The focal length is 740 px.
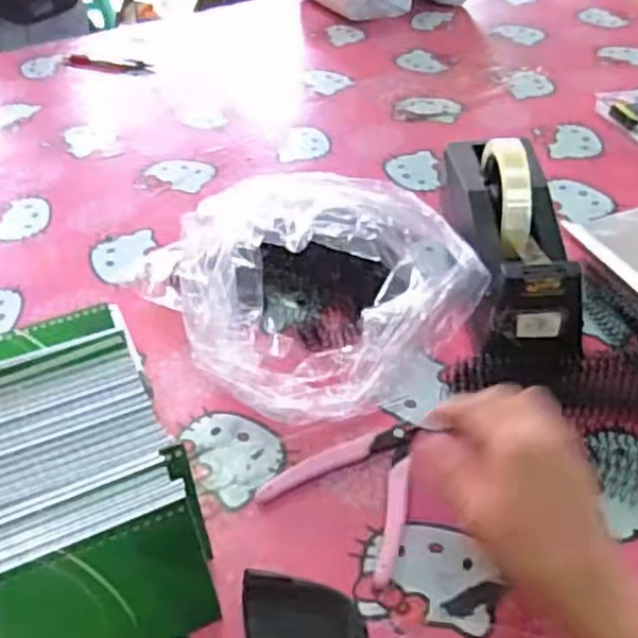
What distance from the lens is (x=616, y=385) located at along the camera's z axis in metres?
0.56

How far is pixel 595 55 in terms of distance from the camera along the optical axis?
3.270 feet

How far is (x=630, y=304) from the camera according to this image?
61.3 cm

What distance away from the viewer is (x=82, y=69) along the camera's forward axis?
3.352ft

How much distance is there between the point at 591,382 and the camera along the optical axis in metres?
0.56

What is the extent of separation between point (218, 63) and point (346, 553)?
2.497ft

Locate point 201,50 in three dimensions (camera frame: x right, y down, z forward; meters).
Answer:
(-0.173, -0.394, 1.058)

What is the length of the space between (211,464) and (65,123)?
56.3 cm

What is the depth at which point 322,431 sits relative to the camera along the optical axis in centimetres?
53.5

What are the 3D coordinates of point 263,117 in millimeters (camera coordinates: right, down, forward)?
(-68, -247, 890)

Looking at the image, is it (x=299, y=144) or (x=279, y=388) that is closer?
(x=279, y=388)

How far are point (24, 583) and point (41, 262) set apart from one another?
376 mm

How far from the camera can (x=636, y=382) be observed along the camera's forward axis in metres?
0.56

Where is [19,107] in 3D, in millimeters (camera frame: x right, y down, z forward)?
(-388, -274, 936)

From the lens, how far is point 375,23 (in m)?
1.11

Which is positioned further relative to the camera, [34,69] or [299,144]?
[34,69]

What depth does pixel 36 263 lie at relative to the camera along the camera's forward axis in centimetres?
69.5

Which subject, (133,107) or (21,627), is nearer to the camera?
(21,627)

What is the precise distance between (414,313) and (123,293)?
0.924 feet

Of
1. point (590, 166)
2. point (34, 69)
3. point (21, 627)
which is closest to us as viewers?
point (21, 627)

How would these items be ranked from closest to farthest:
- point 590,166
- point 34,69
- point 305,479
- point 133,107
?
point 305,479 < point 590,166 < point 133,107 < point 34,69

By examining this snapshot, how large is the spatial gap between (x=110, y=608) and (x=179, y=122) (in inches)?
24.32

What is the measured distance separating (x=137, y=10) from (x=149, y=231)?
7.227 feet
